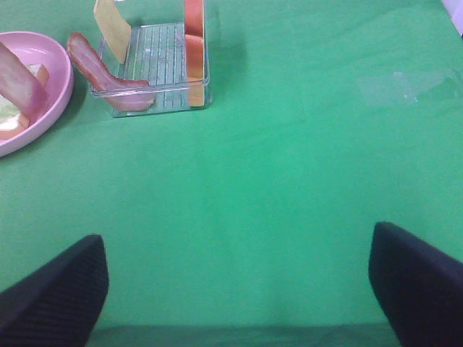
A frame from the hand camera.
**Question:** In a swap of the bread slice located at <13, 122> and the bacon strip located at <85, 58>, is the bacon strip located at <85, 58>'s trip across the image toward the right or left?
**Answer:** Left

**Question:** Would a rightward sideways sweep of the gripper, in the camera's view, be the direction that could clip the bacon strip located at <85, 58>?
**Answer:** No

